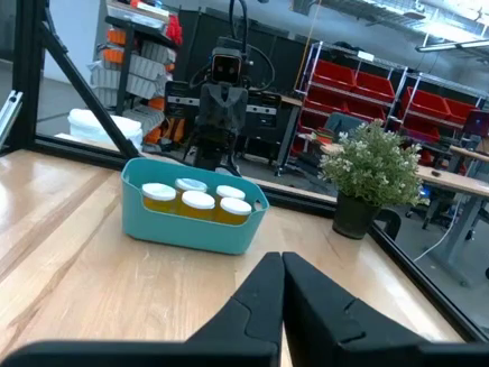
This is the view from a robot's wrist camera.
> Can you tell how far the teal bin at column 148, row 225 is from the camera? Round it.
47 cm
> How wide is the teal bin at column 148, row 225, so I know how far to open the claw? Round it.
18 cm
